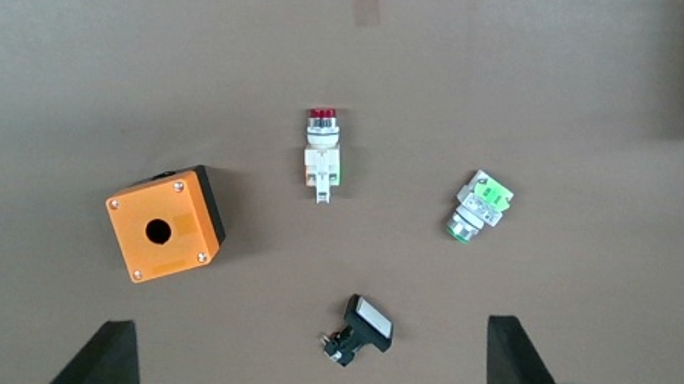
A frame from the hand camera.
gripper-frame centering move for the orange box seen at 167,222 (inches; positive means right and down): -5.8, 2.5
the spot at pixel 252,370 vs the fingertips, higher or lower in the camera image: lower
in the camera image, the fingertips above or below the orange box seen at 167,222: below
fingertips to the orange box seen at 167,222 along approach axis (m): 0.329
